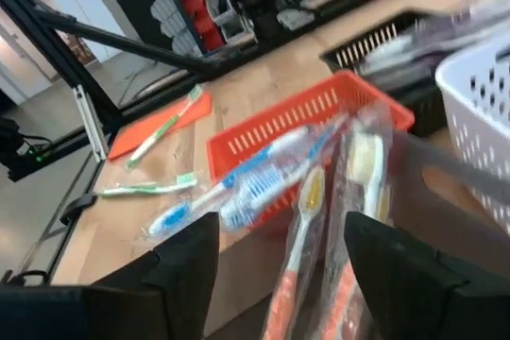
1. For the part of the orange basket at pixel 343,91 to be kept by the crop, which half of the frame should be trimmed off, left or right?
Left
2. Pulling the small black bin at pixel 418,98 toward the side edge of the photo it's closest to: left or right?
Right
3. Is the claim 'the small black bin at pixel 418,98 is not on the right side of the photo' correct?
No
